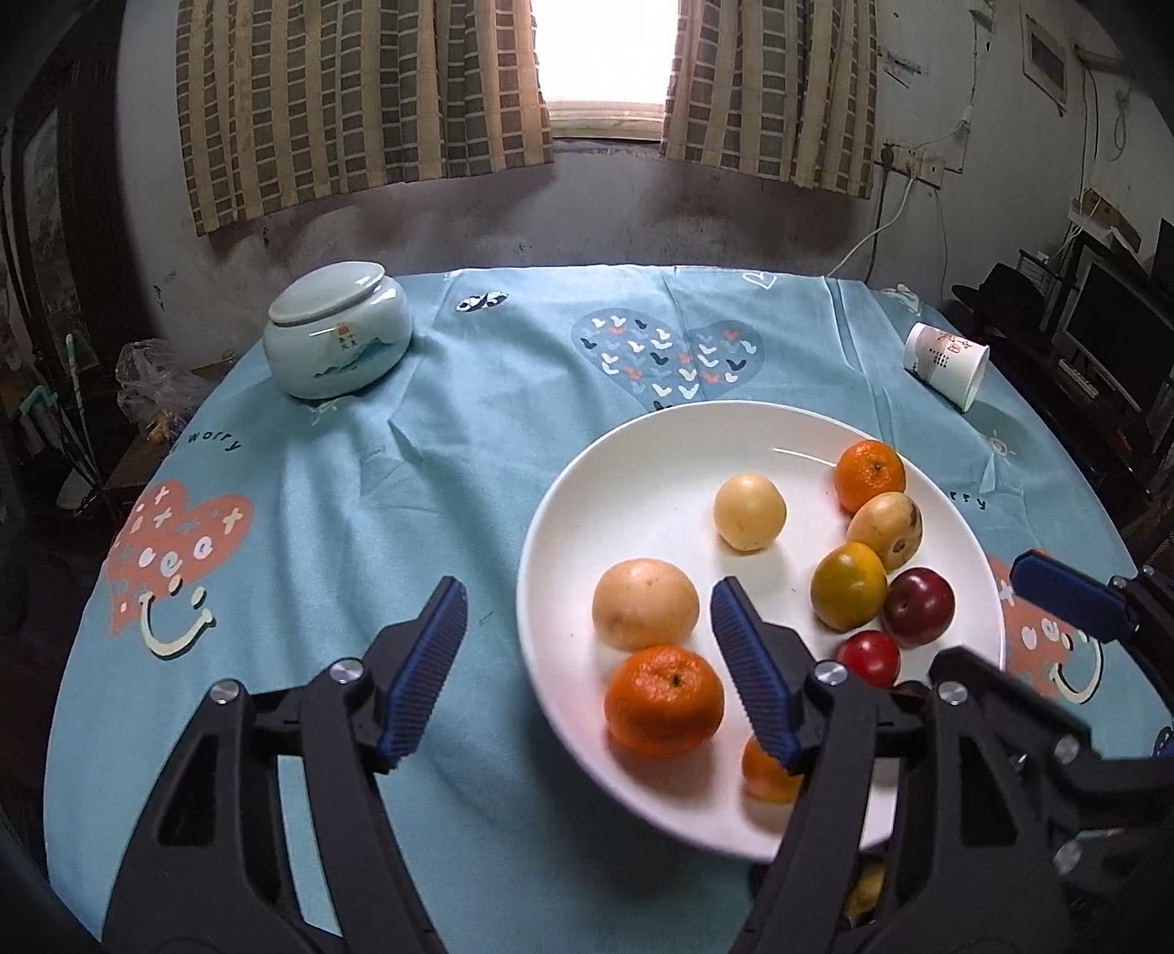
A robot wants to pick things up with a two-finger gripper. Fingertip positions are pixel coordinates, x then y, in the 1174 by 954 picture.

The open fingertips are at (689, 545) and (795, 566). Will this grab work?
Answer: No

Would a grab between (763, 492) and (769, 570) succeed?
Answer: Yes

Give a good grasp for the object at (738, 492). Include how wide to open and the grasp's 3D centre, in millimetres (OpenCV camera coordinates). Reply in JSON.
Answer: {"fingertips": [[693, 514], [793, 532]], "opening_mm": 58, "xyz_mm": [85, 32, 230]}

